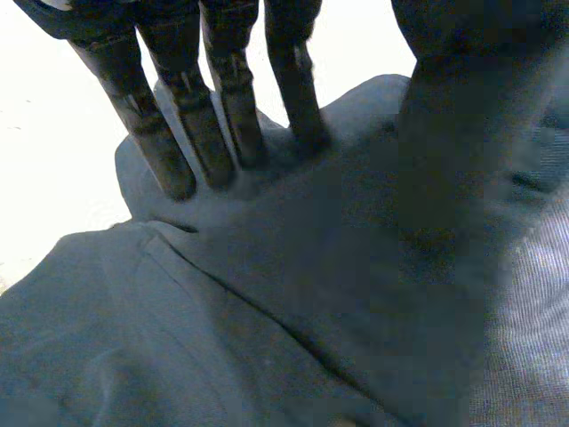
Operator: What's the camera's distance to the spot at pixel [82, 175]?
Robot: Somewhere near 467 millimeters.
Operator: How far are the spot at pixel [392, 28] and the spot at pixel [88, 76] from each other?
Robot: Close to 424 millimeters.
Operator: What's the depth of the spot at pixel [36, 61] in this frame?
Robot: Looks like 424 millimeters.
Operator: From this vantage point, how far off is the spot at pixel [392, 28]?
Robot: Looks like 503 millimeters.
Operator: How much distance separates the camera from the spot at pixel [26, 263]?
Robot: 460 millimeters.
